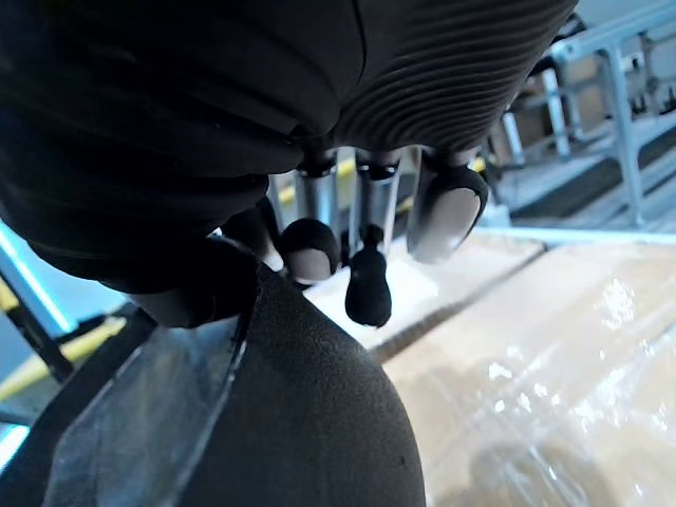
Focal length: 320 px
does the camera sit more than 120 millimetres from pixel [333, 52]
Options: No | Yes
No
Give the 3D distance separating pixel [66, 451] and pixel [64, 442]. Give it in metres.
0.002 metres.
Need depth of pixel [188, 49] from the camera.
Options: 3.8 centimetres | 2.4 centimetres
3.8 centimetres
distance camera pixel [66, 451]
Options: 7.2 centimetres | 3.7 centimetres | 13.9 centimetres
7.2 centimetres
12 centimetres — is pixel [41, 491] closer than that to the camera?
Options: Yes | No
Yes
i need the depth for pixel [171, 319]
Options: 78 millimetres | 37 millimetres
78 millimetres
